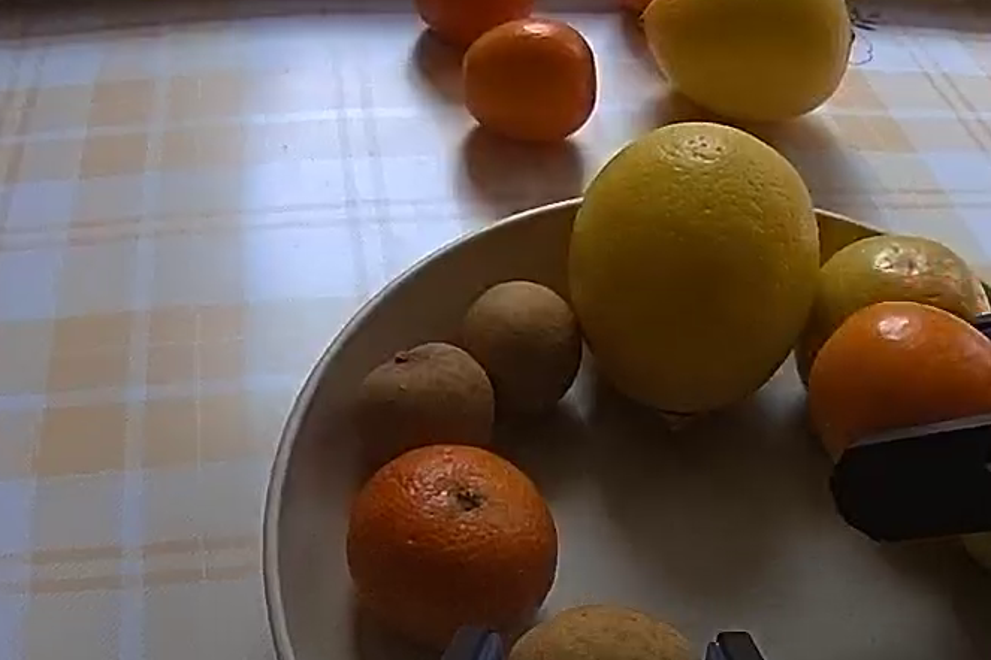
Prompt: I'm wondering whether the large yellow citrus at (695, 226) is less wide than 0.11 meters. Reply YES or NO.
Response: YES

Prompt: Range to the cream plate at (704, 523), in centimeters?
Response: 23.3 centimeters

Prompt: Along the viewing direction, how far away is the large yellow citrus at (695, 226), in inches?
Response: 8.7 inches

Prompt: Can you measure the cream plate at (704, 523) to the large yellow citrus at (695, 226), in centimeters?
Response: 6.2 centimeters

